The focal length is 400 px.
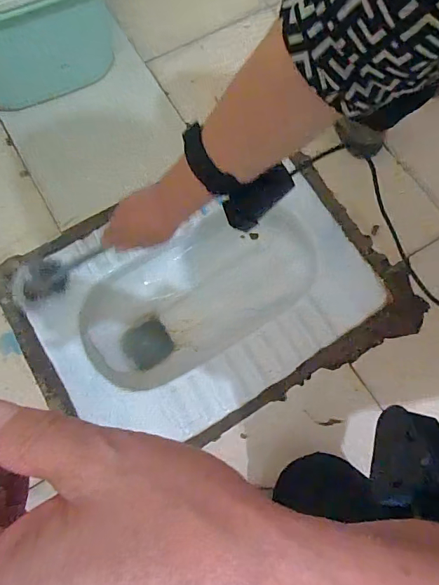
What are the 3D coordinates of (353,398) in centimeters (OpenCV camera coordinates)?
(21.0, 16.6, 63.2)

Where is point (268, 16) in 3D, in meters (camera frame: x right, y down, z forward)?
(0.104, -0.586, 0.853)

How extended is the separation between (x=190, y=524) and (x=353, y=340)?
1.984 feet

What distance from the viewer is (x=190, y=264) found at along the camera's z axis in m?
0.79

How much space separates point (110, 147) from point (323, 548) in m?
0.80

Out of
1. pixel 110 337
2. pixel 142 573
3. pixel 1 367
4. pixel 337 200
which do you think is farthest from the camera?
pixel 110 337

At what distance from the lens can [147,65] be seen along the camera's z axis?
809 millimetres

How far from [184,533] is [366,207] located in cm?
70.2

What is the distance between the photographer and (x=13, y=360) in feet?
2.11

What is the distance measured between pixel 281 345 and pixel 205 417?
16.9 cm

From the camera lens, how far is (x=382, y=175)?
74.4cm

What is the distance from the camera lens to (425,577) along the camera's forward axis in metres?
0.11

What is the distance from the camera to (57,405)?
62.8cm

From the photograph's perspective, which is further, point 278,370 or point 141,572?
point 278,370

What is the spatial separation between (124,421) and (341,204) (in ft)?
1.70

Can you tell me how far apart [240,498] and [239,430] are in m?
0.53

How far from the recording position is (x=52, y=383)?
2.104 feet

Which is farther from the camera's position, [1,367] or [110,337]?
[110,337]

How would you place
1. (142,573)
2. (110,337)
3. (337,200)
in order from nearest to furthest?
1. (142,573)
2. (337,200)
3. (110,337)

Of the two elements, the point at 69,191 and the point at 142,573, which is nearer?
the point at 142,573

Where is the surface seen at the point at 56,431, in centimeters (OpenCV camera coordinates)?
(-5.0, 4.3, 12.4)

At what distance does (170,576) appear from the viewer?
9.7 cm

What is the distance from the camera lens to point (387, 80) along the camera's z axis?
0.802 feet
